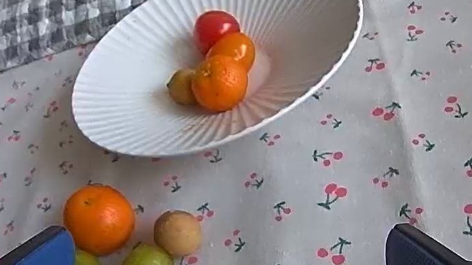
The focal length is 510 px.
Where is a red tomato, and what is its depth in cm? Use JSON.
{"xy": [213, 24], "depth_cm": 38.2}
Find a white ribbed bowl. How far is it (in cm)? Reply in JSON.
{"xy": [300, 11], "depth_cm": 38.0}
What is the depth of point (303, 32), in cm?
36.5
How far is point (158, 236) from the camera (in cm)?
27.3
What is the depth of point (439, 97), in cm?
29.8
